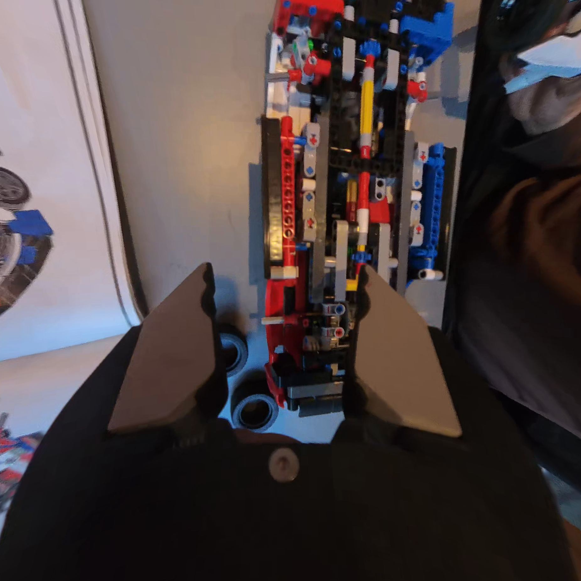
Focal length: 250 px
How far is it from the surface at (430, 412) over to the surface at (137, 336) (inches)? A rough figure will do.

3 in

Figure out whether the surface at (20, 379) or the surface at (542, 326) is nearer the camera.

the surface at (20, 379)

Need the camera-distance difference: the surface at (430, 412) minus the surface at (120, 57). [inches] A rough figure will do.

-4 in

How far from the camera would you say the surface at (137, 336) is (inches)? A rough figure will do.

3 in

